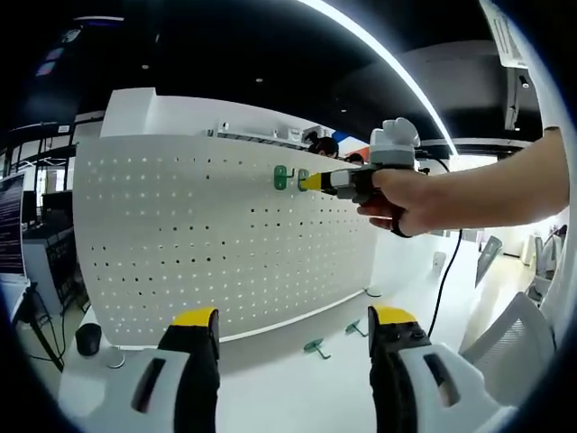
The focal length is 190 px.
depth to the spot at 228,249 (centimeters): 30.0
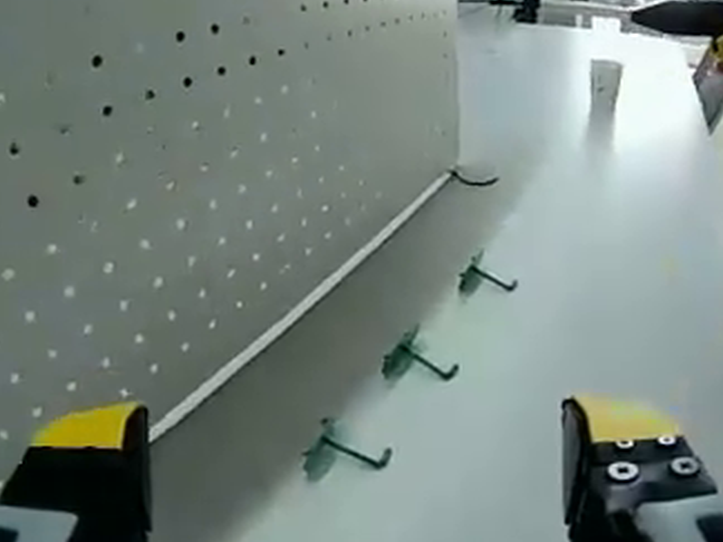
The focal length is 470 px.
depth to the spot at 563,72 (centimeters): 98.9
